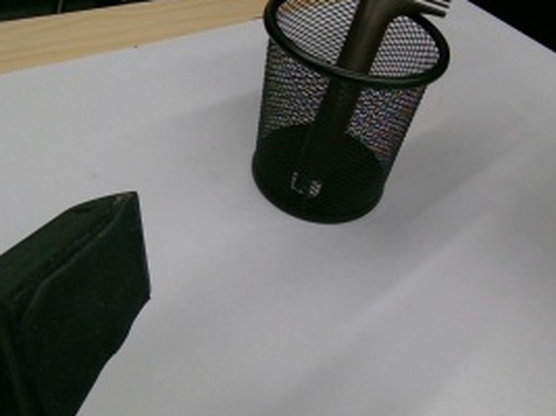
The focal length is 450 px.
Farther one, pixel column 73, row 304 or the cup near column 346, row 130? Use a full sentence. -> In terms of distance to the camera, between pixel column 73, row 304 and the cup near column 346, row 130 the larger belongs to the cup near column 346, row 130.
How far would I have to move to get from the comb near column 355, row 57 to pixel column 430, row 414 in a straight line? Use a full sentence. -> Between the comb near column 355, row 57 and pixel column 430, row 414, the distance is 0.179 m.
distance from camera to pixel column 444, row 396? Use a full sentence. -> Seen from the camera, pixel column 444, row 396 lies at a depth of 0.200 m.
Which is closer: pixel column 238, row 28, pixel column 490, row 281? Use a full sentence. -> In the comparison between pixel column 238, row 28 and pixel column 490, row 281, the closer to the camera is pixel column 490, row 281.
